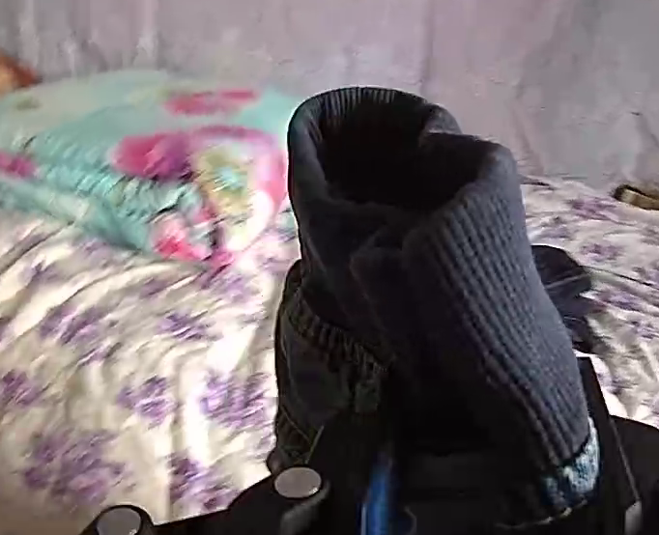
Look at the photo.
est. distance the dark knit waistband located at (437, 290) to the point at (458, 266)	4 mm
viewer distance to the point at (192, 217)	596 mm
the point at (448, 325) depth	79 mm
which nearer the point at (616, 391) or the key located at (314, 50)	no key in view
